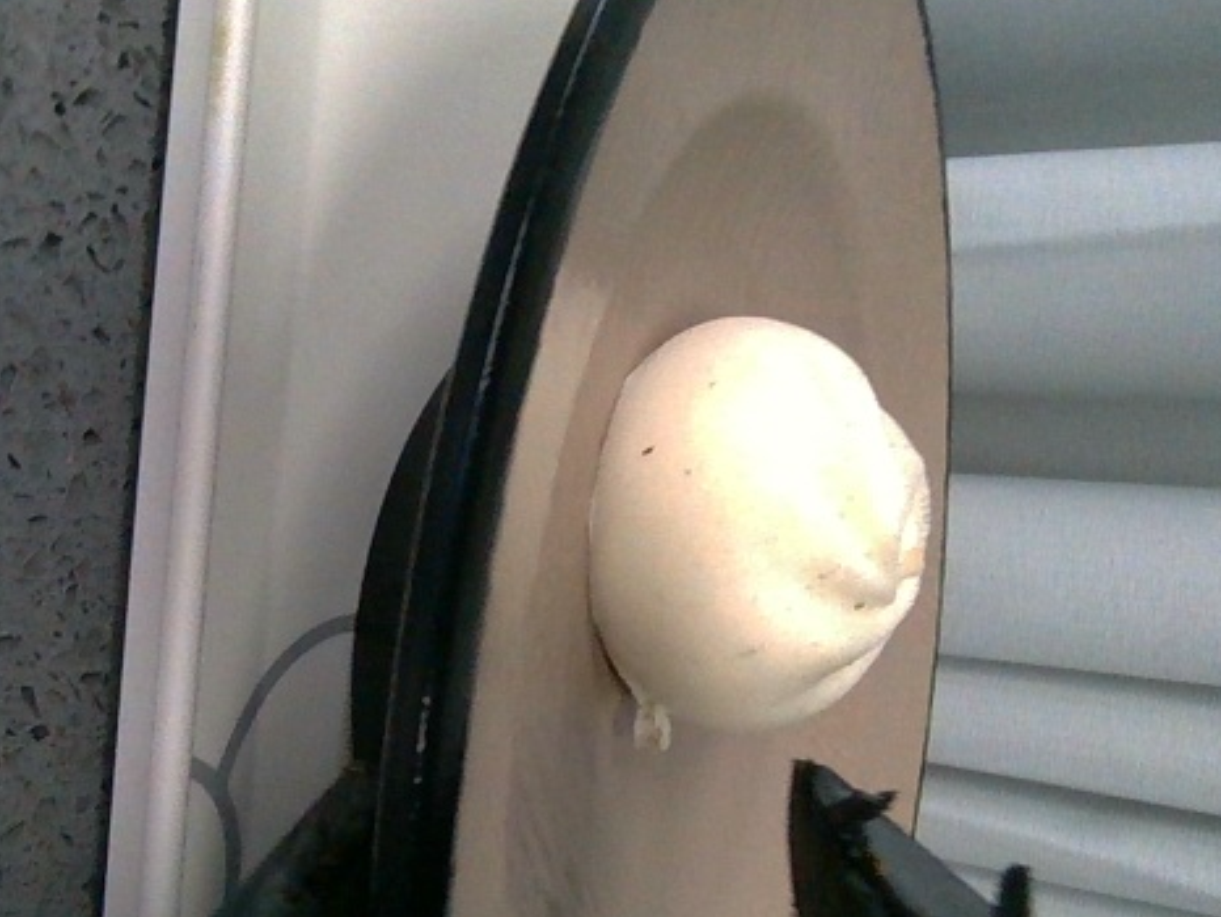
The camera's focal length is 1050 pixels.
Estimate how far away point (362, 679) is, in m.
0.131
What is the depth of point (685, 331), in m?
0.140
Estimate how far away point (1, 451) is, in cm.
9.4
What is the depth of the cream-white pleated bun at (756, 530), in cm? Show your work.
Actual span ≈ 5.4 cm
Endpoints: (717, 320), (793, 721)
Span in the image = sqrt((793 - 717)^2 + (721 - 320)^2) = 408 px
Distance = focal length * actual span / span in the image = 1050 * 5.4 / 408 = 13.9 cm
